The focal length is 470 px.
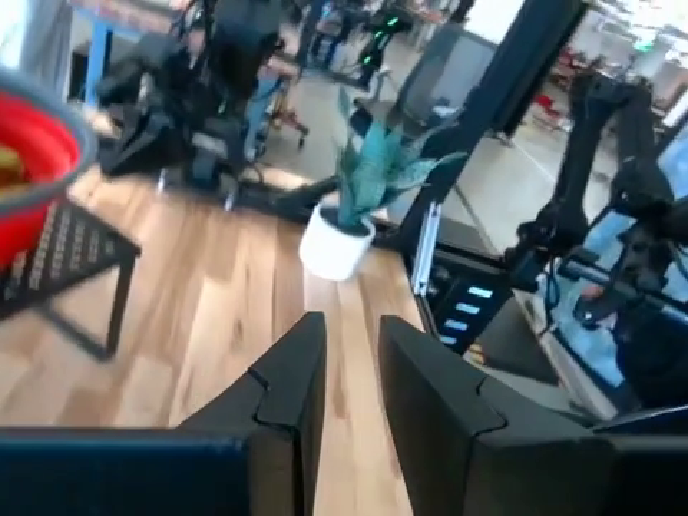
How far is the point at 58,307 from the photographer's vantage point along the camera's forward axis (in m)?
0.45

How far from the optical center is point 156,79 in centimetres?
42.4

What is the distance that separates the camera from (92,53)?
1.63 metres

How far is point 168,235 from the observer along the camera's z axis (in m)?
0.62

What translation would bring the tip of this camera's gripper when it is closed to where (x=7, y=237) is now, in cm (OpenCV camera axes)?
(-20.5, -3.3, 15.4)

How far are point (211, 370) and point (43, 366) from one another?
153mm

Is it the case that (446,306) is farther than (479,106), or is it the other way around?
(446,306)

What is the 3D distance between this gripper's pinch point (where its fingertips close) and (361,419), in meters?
0.42

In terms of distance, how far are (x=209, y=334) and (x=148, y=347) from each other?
2.76 inches

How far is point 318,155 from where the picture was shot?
336.5 cm

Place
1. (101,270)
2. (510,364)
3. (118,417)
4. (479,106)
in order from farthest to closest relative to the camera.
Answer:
(510,364)
(479,106)
(118,417)
(101,270)

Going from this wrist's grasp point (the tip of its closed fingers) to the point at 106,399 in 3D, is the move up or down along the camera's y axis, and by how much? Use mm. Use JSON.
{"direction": "down", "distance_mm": 106}

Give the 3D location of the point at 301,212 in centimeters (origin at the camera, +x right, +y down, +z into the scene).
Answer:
(-7.2, -7.6, 77.8)

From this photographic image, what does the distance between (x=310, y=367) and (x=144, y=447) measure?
44mm

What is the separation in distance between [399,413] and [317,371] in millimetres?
21

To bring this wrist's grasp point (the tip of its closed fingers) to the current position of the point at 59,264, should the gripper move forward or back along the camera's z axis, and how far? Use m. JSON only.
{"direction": "forward", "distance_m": 0.206}

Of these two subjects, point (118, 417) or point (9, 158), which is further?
point (118, 417)

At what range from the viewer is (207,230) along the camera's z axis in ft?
2.18

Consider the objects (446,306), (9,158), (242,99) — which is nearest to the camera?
(9,158)

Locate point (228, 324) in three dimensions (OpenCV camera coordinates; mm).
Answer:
(-135, 77, 530)

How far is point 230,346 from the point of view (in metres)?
0.50

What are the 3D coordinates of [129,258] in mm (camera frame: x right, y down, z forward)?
(-170, 1, 356)

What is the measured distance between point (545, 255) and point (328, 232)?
17.30 inches

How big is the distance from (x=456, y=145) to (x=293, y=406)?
2.261ft

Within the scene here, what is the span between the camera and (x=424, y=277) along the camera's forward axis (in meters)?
0.77

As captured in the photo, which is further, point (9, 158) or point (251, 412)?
point (9, 158)

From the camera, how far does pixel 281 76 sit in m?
1.67
